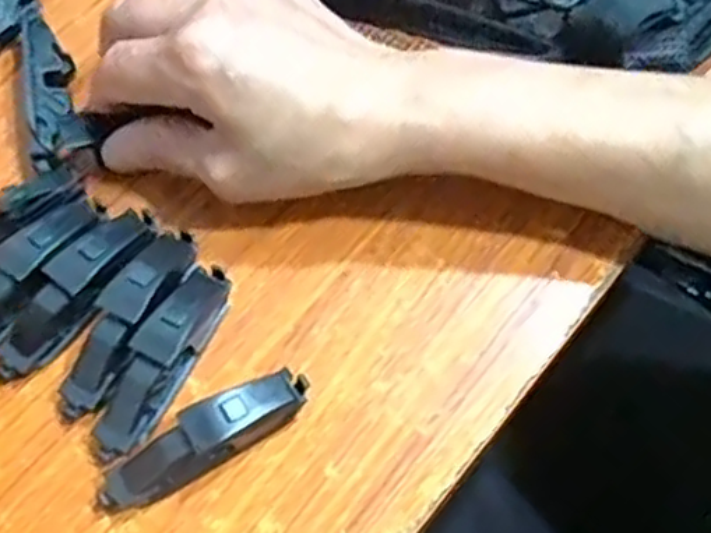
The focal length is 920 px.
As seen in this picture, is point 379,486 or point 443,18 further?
point 443,18

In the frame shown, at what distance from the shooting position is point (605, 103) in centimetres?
33.3

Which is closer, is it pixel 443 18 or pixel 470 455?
pixel 470 455

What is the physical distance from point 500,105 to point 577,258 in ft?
0.250

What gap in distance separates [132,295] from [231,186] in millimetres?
54

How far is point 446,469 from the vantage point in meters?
0.334

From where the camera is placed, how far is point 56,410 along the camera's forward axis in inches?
13.64

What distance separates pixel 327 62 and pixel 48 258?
0.128m

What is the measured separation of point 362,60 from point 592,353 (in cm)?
23.0

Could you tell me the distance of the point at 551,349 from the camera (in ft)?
1.157

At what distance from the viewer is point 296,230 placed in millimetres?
376

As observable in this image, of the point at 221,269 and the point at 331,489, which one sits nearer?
the point at 331,489

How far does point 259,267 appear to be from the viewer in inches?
14.52

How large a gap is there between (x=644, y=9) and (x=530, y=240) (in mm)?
106

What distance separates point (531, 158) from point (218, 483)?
0.164m

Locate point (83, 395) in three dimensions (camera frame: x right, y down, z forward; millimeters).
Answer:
(-100, 47, 339)

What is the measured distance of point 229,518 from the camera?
12.91 inches

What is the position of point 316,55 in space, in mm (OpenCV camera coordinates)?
(-14, -77, 334)

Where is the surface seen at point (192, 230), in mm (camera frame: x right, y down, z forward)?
(-66, -14, 371)

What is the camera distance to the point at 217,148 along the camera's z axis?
0.346 metres

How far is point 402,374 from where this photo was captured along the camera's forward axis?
13.79 inches
